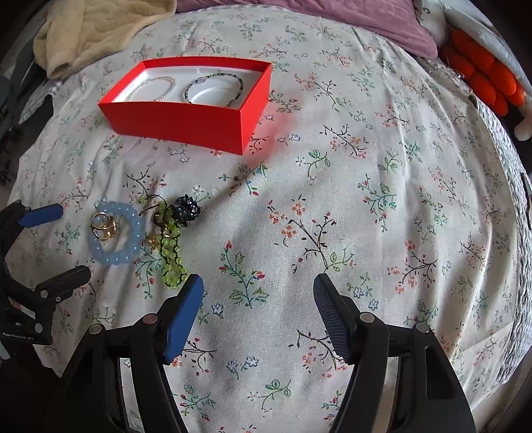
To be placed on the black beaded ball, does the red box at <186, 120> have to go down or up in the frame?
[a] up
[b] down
b
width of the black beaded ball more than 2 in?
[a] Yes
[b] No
b
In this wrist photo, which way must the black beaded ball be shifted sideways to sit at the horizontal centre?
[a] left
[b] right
b
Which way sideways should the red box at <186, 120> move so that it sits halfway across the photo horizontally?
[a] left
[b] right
b
